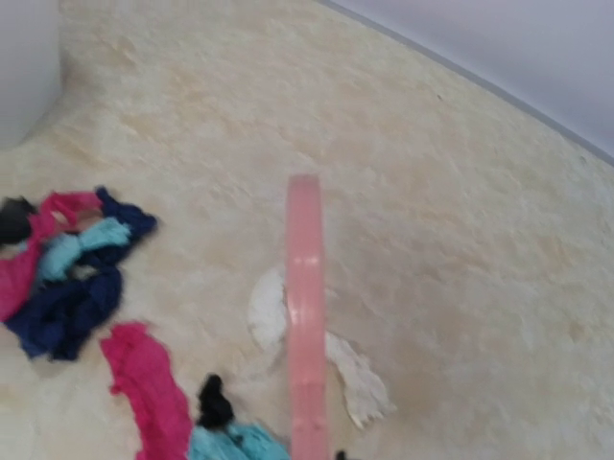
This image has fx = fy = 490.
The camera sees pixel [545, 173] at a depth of 46.9 centimetres.
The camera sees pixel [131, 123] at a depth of 39.2 centimetres.
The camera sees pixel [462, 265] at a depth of 38.7 centimetres.
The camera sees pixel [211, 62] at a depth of 44.8 centimetres.
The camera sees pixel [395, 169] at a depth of 42.6 centimetres.
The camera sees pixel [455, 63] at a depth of 54.6 centimetres.
